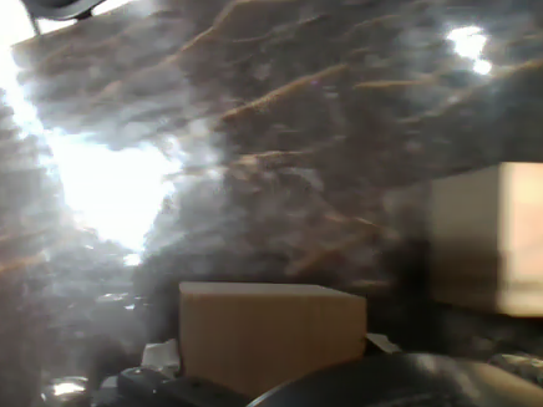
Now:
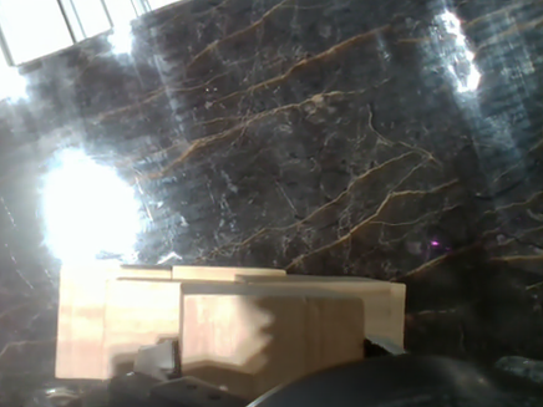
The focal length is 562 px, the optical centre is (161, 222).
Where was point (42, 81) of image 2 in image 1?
out of view
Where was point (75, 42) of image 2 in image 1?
out of view
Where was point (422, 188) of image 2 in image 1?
out of view
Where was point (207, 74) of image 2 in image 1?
out of view
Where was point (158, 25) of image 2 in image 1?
out of view
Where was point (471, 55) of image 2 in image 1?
out of view
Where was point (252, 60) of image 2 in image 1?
out of view
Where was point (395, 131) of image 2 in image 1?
out of view
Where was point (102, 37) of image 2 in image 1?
out of view
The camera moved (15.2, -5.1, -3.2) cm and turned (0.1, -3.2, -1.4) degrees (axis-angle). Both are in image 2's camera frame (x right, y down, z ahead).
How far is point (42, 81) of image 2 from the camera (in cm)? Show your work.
In image 1: out of view, so can't triangulate
Depth by eye ≈ 36.3 cm
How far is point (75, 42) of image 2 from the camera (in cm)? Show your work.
In image 1: out of view, so can't triangulate
Depth by eye ≈ 36.3 cm
